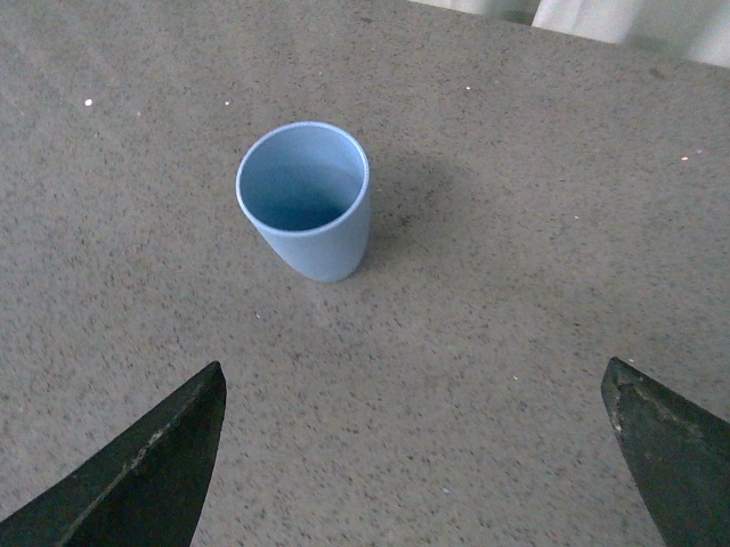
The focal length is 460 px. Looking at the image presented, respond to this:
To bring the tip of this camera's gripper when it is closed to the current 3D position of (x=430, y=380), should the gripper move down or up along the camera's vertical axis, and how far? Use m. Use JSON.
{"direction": "down", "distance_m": 0.047}

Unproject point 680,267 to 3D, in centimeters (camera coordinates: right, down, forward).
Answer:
(23.3, -0.9, 33.2)

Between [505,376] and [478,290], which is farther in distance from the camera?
[478,290]

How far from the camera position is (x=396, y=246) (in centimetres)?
35.3

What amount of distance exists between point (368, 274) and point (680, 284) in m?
0.226

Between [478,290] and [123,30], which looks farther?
[123,30]

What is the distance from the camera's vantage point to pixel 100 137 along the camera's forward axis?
1.358 feet

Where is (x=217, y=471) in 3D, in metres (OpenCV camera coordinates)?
(-0.096, 0.125, 0.295)

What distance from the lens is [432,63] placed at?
0.431m

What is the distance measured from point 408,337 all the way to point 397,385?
0.114ft

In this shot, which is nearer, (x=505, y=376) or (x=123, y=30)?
(x=505, y=376)

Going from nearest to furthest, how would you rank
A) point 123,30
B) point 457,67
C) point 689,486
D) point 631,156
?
point 689,486 < point 631,156 < point 457,67 < point 123,30

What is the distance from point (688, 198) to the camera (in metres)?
0.355

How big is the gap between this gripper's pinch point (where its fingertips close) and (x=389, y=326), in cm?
22.6

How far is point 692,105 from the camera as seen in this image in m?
0.392

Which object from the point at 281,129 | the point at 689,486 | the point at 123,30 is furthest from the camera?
the point at 123,30

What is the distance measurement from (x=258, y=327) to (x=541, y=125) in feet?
0.960

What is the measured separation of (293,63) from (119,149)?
0.599ft

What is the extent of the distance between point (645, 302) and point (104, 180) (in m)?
0.446

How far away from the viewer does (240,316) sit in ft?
1.105

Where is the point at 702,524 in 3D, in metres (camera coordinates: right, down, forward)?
(0.054, 0.040, 0.073)

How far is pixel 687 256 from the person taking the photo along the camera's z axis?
33.5 cm

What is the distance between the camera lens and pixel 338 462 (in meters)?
0.293

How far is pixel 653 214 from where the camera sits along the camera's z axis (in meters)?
0.351

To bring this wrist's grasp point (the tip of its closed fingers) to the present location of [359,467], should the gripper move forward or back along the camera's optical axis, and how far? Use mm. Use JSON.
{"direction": "forward", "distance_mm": 189}

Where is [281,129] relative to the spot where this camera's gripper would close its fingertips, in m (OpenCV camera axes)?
(-0.059, -0.112, 0.172)

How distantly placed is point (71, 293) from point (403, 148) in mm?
292
